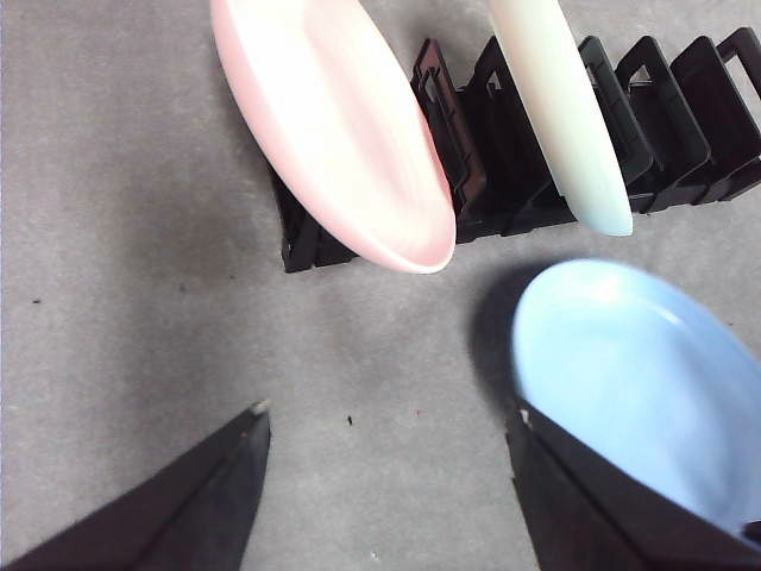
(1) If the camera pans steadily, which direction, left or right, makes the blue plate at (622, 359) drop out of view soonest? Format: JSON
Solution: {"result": "left"}
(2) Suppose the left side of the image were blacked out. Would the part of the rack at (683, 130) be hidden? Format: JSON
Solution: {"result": "no"}
